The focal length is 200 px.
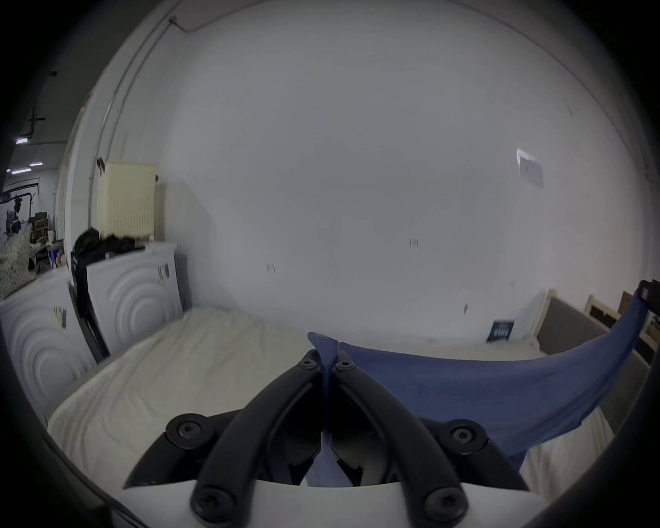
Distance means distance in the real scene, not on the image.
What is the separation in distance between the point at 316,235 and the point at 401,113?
0.695 metres

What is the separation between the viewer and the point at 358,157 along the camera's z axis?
2.458ft

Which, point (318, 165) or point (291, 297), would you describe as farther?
point (291, 297)

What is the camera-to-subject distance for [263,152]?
2.655 feet

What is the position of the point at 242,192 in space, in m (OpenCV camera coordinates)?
(-0.436, -0.363, 0.870)

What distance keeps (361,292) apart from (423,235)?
14.77 inches

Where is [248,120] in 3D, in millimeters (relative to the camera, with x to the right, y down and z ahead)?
(-430, -759, 782)

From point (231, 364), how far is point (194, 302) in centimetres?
76.7

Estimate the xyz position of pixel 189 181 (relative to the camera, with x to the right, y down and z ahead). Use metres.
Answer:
(-0.855, -0.508, 0.914)

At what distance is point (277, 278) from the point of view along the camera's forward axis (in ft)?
3.056

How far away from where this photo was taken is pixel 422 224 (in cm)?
76.2

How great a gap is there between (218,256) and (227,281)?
0.145m

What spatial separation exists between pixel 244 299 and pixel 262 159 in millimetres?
733

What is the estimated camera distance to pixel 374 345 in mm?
804

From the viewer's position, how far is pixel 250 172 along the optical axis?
0.842 m

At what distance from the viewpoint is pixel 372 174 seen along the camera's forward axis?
2.479 feet

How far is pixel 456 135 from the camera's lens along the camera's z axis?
25.15 inches

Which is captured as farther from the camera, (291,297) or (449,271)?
(291,297)

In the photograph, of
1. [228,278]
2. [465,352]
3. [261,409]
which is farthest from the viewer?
[228,278]

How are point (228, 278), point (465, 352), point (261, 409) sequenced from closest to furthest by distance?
1. point (261, 409)
2. point (465, 352)
3. point (228, 278)

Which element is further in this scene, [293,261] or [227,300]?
[227,300]

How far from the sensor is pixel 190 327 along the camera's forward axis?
27.94 inches

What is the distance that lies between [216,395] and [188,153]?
1.292 m
